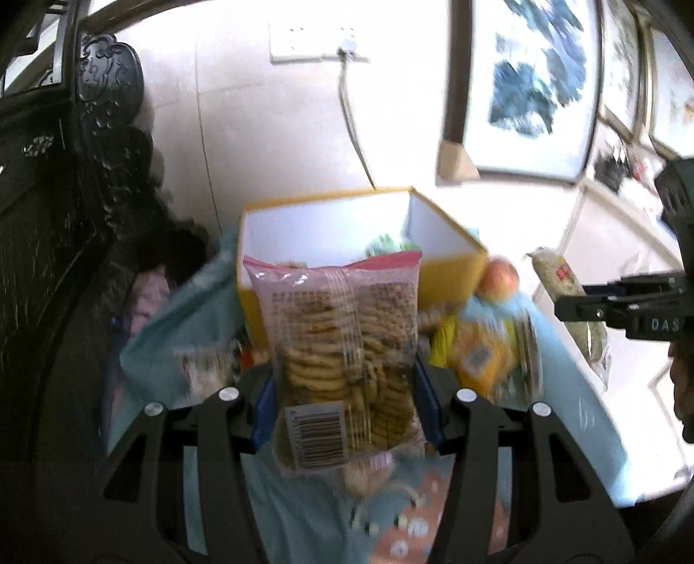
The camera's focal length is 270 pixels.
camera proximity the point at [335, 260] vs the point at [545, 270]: the point at [545, 270]
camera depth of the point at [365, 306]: 0.099 m
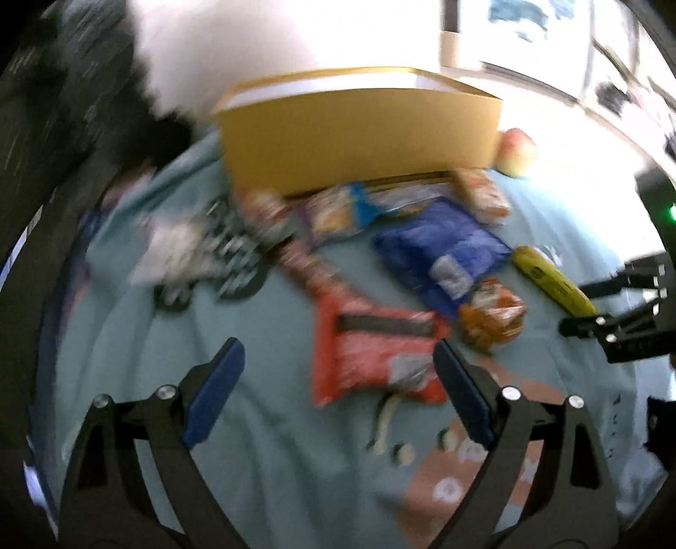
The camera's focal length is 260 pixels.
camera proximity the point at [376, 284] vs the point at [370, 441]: the point at [370, 441]
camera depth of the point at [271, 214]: 0.221 m
